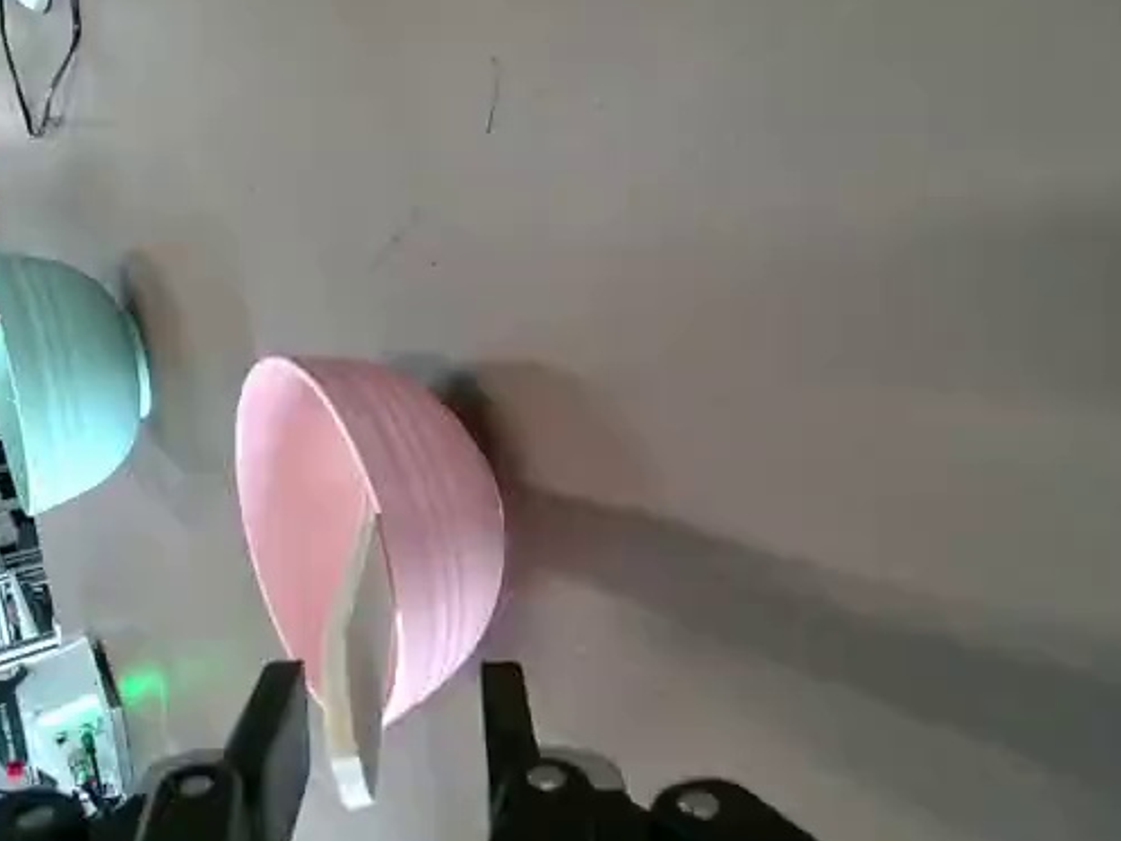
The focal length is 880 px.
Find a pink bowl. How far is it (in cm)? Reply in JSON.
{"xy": [392, 466], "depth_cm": 23.3}
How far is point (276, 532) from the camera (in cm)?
32.4
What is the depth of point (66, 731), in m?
1.13
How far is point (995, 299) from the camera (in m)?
0.14
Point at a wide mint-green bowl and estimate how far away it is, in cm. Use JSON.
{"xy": [66, 358], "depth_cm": 57.9}
